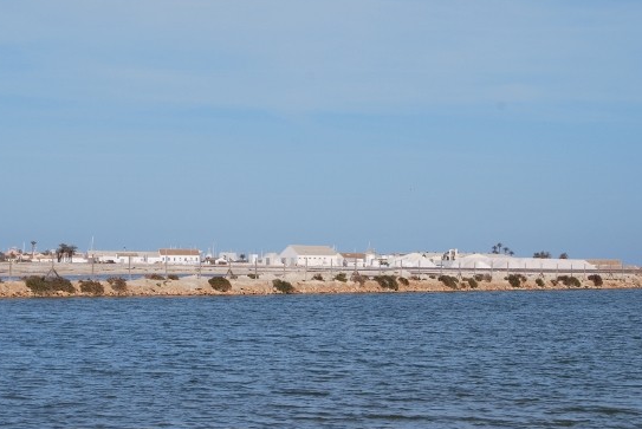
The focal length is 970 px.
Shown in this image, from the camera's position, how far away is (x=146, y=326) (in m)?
47.3

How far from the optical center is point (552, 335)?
47.2 meters

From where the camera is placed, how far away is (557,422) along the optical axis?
21.2 meters

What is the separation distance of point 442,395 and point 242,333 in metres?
20.1

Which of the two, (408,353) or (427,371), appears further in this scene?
(408,353)

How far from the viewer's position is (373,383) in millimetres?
27138

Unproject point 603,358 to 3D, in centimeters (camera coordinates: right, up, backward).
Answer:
(1028, -525, -3544)

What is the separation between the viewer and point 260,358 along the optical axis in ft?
111

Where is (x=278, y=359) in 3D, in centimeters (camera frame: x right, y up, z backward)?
(-146, -500, -3331)

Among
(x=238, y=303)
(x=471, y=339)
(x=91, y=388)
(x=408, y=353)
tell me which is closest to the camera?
(x=91, y=388)

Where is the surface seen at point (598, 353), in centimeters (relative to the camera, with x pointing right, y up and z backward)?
(1064, -535, -3732)

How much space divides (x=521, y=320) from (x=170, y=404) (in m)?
38.4

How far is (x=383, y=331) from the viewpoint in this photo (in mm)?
46883

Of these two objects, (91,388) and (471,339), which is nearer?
(91,388)

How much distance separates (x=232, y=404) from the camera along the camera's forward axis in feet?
75.9

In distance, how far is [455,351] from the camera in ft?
123

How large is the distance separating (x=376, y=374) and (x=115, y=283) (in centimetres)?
5158

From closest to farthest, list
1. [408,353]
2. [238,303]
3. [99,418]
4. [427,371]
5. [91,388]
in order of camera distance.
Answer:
[99,418] → [91,388] → [427,371] → [408,353] → [238,303]

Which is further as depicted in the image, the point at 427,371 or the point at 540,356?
the point at 540,356

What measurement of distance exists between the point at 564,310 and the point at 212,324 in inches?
1267

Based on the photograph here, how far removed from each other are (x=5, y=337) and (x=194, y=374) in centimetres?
1359

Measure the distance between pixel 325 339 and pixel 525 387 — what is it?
51.8 feet

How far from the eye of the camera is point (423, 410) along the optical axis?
2237cm
